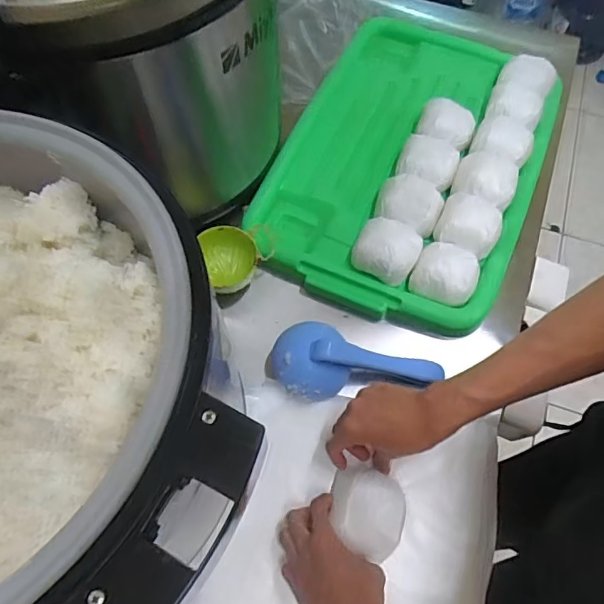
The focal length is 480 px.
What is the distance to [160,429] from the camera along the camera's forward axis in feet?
0.888

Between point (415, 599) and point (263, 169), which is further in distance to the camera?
point (263, 169)

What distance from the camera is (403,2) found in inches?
40.10

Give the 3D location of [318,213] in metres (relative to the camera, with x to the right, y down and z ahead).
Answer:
(0.023, -0.126, 0.693)

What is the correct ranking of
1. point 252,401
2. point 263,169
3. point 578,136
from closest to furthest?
point 252,401, point 263,169, point 578,136

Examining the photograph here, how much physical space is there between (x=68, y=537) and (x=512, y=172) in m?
0.658

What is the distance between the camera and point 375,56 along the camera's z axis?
2.585ft

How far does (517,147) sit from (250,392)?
49.9 centimetres

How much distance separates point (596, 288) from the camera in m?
0.370

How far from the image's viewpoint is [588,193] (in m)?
1.696

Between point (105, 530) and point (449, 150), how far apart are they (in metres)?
0.624

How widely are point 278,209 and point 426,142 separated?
227 millimetres

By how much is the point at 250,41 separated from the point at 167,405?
386 mm

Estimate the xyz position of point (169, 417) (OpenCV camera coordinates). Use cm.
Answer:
(-7.5, 6.6, 27.3)

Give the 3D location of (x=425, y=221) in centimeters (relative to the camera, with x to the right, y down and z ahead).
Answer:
(16.1, -10.4, 62.9)

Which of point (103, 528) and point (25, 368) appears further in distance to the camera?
point (25, 368)

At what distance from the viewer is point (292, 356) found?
55.8 centimetres

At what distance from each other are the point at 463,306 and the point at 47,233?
465mm

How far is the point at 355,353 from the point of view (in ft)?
1.820

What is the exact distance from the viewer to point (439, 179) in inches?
25.95

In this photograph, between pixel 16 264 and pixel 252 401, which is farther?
pixel 252 401

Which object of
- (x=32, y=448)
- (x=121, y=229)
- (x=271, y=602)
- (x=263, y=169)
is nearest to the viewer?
(x=32, y=448)

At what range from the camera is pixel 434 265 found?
613 millimetres
